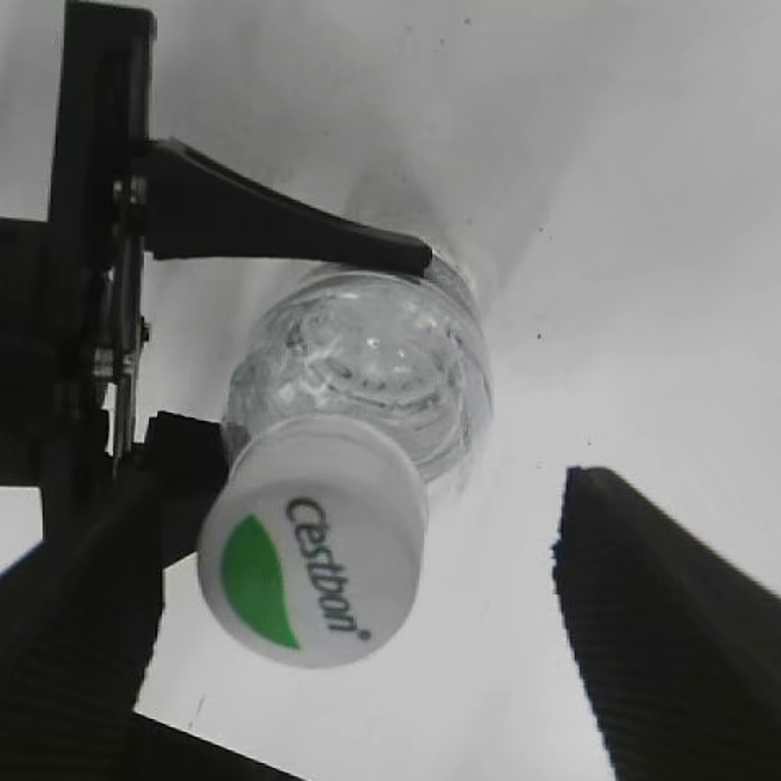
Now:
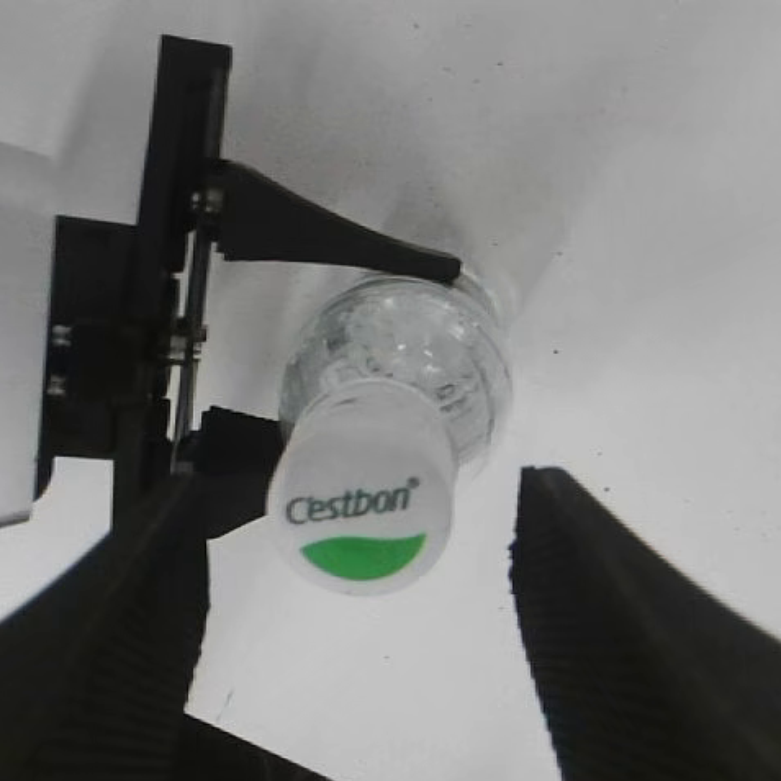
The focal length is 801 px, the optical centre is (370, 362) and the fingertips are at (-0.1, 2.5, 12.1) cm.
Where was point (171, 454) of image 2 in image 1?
[111, 471]
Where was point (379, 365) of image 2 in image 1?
[342, 368]
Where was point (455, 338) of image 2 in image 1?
[427, 334]
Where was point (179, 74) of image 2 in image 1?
[88, 47]
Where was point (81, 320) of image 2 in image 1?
out of view
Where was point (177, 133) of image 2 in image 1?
[90, 115]
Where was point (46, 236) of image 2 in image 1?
out of view
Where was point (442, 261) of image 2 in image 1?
[409, 250]
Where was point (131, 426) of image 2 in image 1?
[56, 451]
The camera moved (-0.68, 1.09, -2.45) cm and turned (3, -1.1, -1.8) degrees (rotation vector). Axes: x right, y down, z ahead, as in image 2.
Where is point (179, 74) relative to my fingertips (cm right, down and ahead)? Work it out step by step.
Match in image 1: (88, 47)
Lens distortion: small
With the camera's turn undone = (88, 47) rotated by (-3, 1.1, 1.8) degrees = (119, 88)
Shift in x = 119 - 179 = -60 px
Pixels from centre = 119 - 370 = -251 px
Depth = (focal length · move right - pixels from centre · move ahead) / shift = (801 · (-0.68) - (-251) · (-2.45)) / (-60) = (-544.68 - 614.95) / (-60) = -1159.63 / (-60) = 19.3 cm
Right of the camera = (x - centre x) · depth / focal length = (179 - 370) · 19.3 / 801 = -4.6 cm
Down from the camera = (y - centre y) · depth / focal length = (74 - 362) · 19.3 / 801 = -6.9 cm
Offset = (right, down, depth) - fingertips = (-4.6, -6.9, 19.3) - (-0.1, 2.5, 12.1) = (-4.5, -9.4, 7.2) cm
Between the fingers? no
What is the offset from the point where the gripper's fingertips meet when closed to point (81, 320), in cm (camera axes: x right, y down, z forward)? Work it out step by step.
Match in image 1: out of view, so can't triangulate
Depth by eye ≈ 19.0 cm
Right of the camera = (x - centre x) · depth / focal length = (81 - 370) · 19.0 / 801 = -6.9 cm
Down from the camera = (y - centre y) · depth / focal length = (320 - 362) · 19.0 / 801 = -1.0 cm
Offset = (right, down, depth) - fingertips = (-6.9, -1.0, 19.0) - (-0.1, 2.5, 12.1) = (-6.8, -3.5, 6.9) cm
Between the fingers? no
